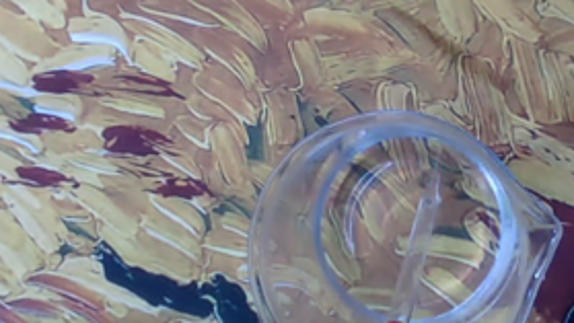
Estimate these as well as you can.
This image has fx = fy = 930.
<question>For this image, determine the depth of the surface at x=511, y=258. A rough figure will do.</question>
<answer>36 centimeters.</answer>
<question>I'd like the distance from the camera to the surface at x=108, y=112. A rough figure will do.</question>
<answer>40 centimeters.</answer>
<question>If you measured straight from the surface at x=424, y=40 to the surface at x=533, y=291 with a ruler, what would you get? A rough figure will do.</question>
<answer>11 centimeters.</answer>
<question>Find the depth of the surface at x=424, y=40. A rough figure will do.</question>
<answer>37 centimeters.</answer>
<question>how far away is the surface at x=175, y=70 from the camera in this shot
A rough figure will do.</question>
<answer>39 centimeters.</answer>
<question>What's the camera depth reading for the surface at x=44, y=87? A rough figure will do.</question>
<answer>40 centimeters.</answer>
